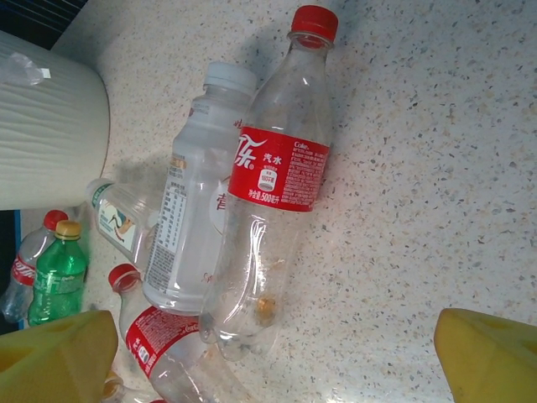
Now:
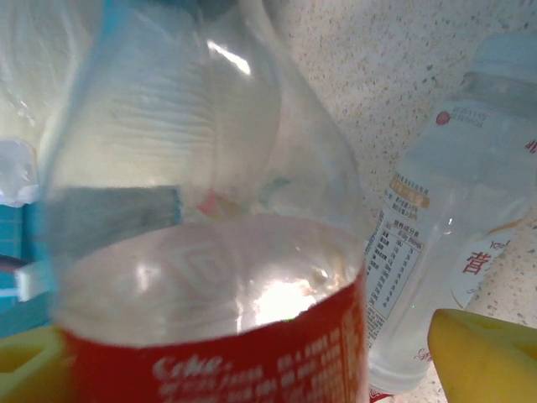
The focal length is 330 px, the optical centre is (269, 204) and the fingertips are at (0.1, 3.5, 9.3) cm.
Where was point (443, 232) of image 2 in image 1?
[196, 182]
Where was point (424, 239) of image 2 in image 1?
[187, 189]
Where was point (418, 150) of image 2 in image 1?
[180, 134]
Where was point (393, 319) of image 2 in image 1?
[179, 253]
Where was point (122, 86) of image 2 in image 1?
out of view
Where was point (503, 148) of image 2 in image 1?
[220, 125]
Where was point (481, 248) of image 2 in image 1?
[223, 191]
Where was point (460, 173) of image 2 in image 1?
[199, 142]
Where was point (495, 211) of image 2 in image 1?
[223, 164]
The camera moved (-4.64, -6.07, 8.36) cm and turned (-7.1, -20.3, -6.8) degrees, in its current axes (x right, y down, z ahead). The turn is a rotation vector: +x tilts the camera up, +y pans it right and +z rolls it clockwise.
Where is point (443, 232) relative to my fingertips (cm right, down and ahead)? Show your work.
In image 1: (196, 182)
Lens distortion: small
With the camera's turn undone = (196, 182) rotated by (7.1, 20.3, 6.8) degrees = (320, 139)
Disparity in x = 320 - 443 = -123 px
Pixels from centre = 320 - 269 = 51 px
Depth = (focal length * move right - pixels from centre * move ahead) / disparity = (330 * (-4.64) - 51 * 8.36) / (-123) = (-1531.2 - 426.36) / (-123) = -1957.56 / (-123) = 15.9 cm
Right of the camera = (x - centre x) * depth / focal length = (443 - 269) * 15.9 / 330 = 8.4 cm
Down from the camera = (y - centre y) * depth / focal length = (232 - 204) * 15.9 / 330 = 1.3 cm
From the fingertips = (right, down, depth) - fingertips = (8.4, 1.3, 15.9) - (0.1, 3.5, 9.3) = (8.3, -2.2, 6.6) cm
Would closing now pinch that exact spot? no
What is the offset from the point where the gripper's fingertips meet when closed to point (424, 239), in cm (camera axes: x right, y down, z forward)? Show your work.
In image 1: (187, 189)
Lens distortion: small
With the camera's turn undone = (187, 189) rotated by (7.1, 20.3, 6.8) degrees = (310, 145)
Disparity in x = 310 - 424 = -114 px
Pixels from centre = 310 - 269 = 41 px
Depth = (focal length * move right - pixels from centre * move ahead) / disparity = (330 * (-4.64) - 41 * 8.36) / (-114) = (-1531.2 - 342.76) / (-114) = -1873.96 / (-114) = 16.4 cm
Right of the camera = (x - centre x) * depth / focal length = (424 - 269) * 16.4 / 330 = 7.7 cm
Down from the camera = (y - centre y) * depth / focal length = (239 - 204) * 16.4 / 330 = 1.7 cm
From the fingertips = (right, down, depth) - fingertips = (7.7, 1.7, 16.4) - (0.1, 3.5, 9.3) = (7.6, -1.8, 7.1) cm
Would closing now pinch that exact spot? no
